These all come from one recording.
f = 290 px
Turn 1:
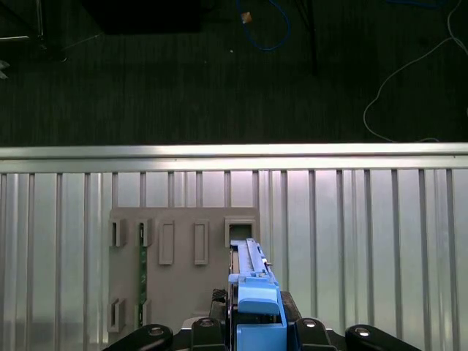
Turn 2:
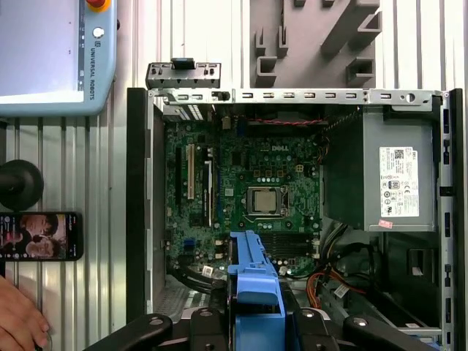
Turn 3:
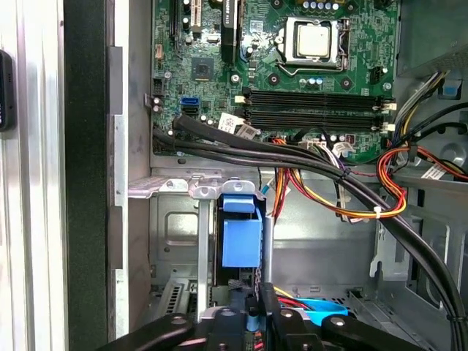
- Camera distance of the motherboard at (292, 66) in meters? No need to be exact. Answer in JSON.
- {"estimate_m": 0.29}
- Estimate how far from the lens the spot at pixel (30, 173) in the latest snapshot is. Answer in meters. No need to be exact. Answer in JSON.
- {"estimate_m": 0.30}
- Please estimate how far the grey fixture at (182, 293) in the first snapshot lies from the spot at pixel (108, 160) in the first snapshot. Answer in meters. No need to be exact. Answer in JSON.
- {"estimate_m": 0.21}
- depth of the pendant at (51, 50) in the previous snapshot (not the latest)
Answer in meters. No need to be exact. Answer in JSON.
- {"estimate_m": 0.44}
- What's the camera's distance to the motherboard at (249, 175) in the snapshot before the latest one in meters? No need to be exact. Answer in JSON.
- {"estimate_m": 0.46}
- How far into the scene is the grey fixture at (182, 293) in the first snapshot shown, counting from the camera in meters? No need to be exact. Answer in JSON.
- {"estimate_m": 0.39}
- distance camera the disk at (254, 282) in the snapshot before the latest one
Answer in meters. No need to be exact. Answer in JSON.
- {"estimate_m": 0.12}
